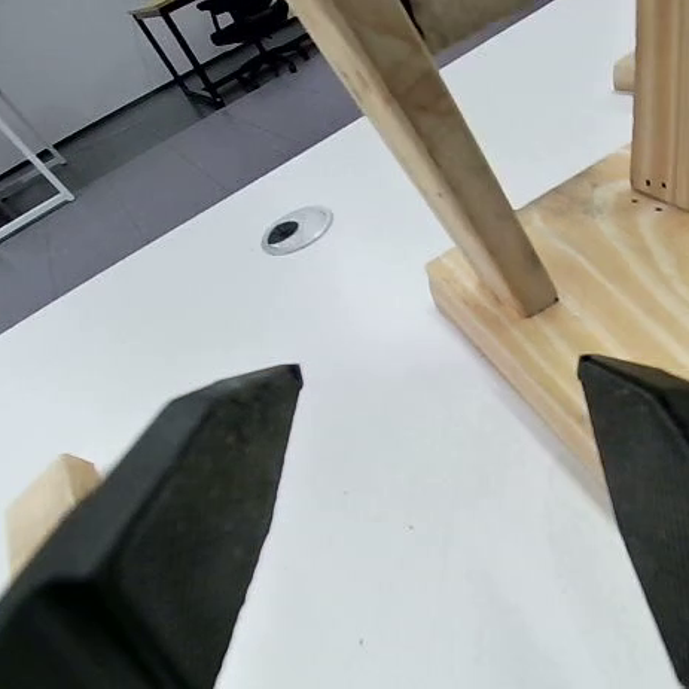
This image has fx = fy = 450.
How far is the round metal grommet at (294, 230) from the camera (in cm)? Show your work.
Physical size ≈ 5.9 cm
Endpoints: (262, 247), (330, 213)
Size in pixels = √((330 - 262)² + (247 - 213)²) = 76 px
Depth = focal length × physical size / size in pixels = 450 × 5.9 / 76 = 34.9 cm
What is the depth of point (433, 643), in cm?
14.7
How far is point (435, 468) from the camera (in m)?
0.186
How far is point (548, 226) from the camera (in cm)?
22.4
